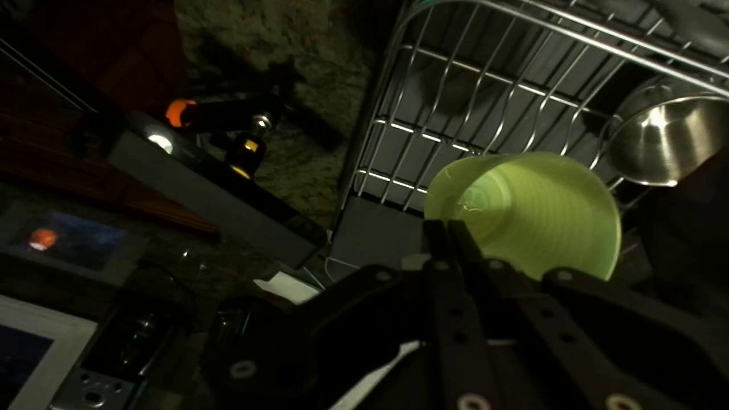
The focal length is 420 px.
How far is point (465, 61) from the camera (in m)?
0.366
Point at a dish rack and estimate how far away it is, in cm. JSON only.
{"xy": [510, 74], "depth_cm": 37.3}
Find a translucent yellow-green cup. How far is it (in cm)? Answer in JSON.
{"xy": [532, 203], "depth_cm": 23.3}
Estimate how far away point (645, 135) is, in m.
0.341
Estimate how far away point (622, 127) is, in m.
0.316
